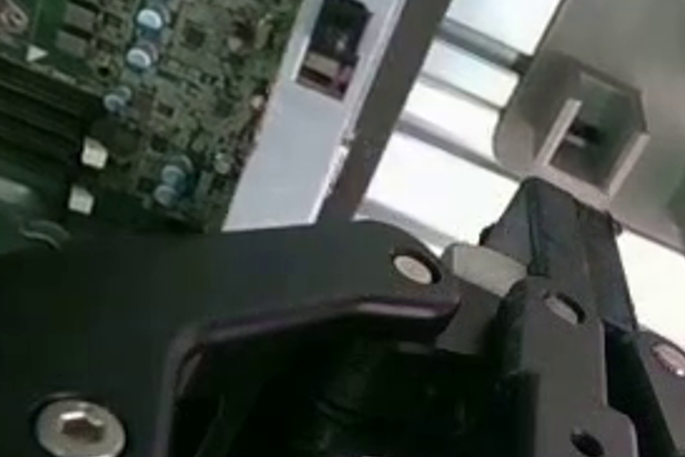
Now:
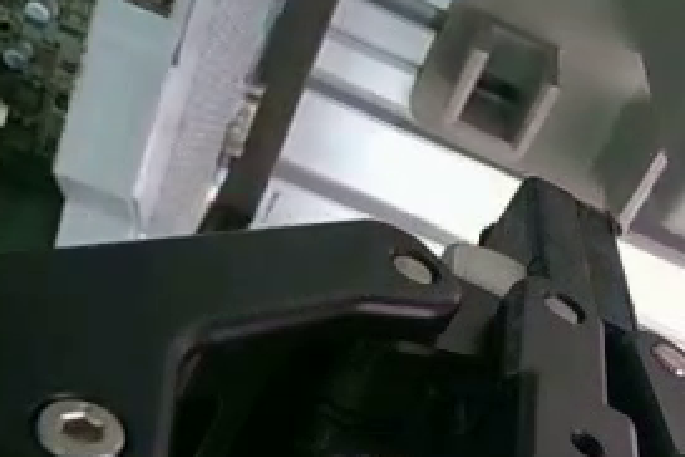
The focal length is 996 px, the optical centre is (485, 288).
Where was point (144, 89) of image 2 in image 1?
[312, 166]
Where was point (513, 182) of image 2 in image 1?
hidden
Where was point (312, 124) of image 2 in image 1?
[402, 166]
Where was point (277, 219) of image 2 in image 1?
hidden
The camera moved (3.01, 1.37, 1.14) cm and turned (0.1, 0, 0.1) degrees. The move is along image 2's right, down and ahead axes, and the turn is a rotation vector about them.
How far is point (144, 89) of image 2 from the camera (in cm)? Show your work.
Match in image 1: (312, 166)
Lens distortion: small
With the camera's turn undone = (312, 166) rotated by (-0.1, 0, -0.1) degrees = (312, 168)
Parallax in x = 312 − 144 = 168 px
Pixels from centre = 312 − 485 = -173 px
Depth = (focal length × move right − pixels from centre × move ahead) / parallax = (996 × 3.01 − (-173) × 1.14) / 168 = (2997.96 − (-197.22)) / 168 = 3195.18 / 168 = 19.0 cm
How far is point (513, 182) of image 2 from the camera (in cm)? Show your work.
Match in image 1: hidden, so can't triangulate
Estimated depth ≈ 38.3 cm
